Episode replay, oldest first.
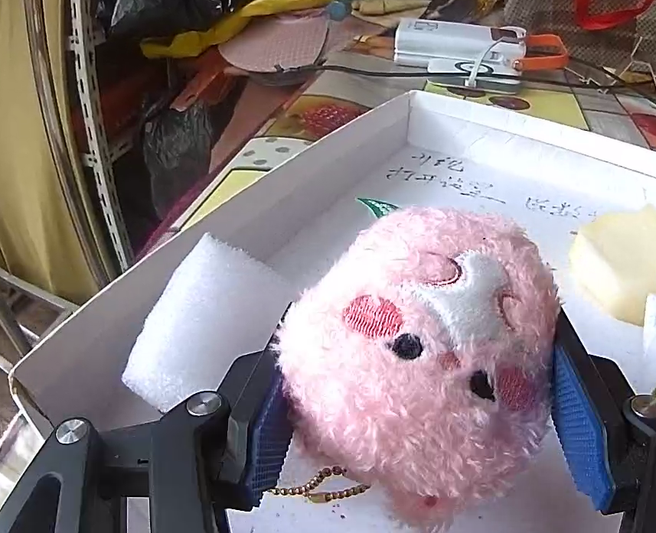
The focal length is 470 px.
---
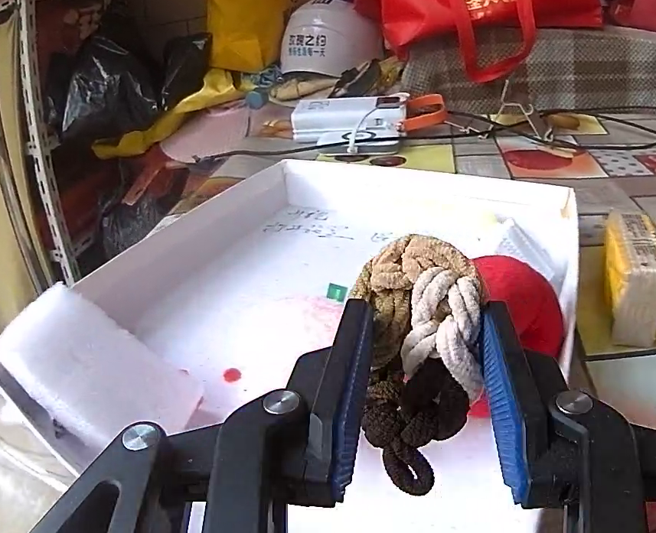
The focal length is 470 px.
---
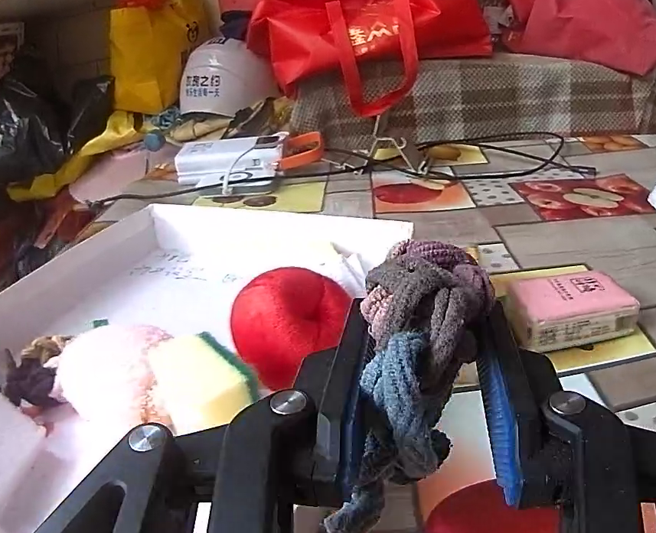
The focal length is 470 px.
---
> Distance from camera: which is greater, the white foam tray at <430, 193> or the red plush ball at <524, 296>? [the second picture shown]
white foam tray
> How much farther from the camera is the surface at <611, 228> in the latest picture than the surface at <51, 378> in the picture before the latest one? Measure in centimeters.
21.3
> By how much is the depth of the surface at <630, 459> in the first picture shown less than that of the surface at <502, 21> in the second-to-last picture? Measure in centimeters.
55.6
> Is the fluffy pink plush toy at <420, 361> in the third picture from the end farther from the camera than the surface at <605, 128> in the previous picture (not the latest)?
No.
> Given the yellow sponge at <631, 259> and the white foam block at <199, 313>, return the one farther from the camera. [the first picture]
yellow sponge
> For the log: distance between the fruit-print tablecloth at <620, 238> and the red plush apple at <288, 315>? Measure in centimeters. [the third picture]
31.1
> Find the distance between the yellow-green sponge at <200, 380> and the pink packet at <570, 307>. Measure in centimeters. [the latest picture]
19.6
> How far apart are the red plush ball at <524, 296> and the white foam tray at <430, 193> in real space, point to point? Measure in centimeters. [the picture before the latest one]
18.6
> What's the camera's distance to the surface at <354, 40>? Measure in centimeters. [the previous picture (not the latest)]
81.2
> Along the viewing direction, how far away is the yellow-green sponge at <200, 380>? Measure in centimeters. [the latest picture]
17.4
